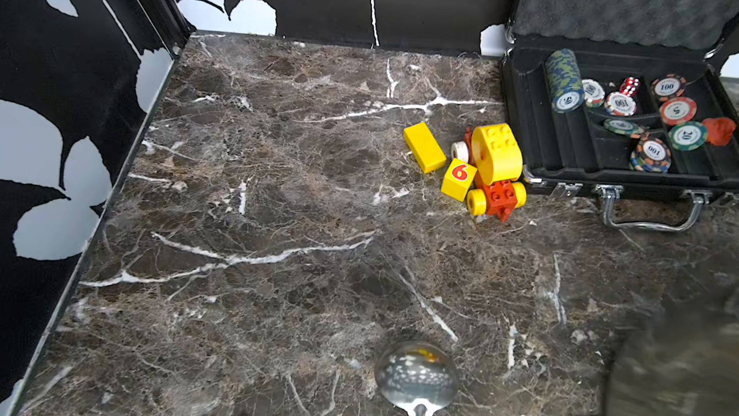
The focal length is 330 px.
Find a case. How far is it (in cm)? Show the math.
Pixel: (642, 15)
Edges: (502, 75), (725, 93)
Size in pixels = √((725 - 502)² + (93 - 75)²) = 224 px
Real size ≈ 30.3 cm
Depth = focal length · real size / size in pixels = 330 · 30.3 / 224 = 44.6 cm
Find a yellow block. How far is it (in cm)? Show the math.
Pixel: (428, 155)
Edges: (412, 125), (437, 168)
Size in pixels = √((437 - 412)² + (168 - 125)²) = 50 px
Real size ≈ 6.2 cm
Depth = focal length · real size / size in pixels = 330 · 6.2 / 50 = 40.9 cm
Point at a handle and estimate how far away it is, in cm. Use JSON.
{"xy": [609, 192], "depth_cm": 36.9}
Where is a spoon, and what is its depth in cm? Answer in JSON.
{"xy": [415, 372], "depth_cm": 27.4}
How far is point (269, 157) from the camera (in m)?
0.394
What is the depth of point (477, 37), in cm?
50.0
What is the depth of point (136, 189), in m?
0.364
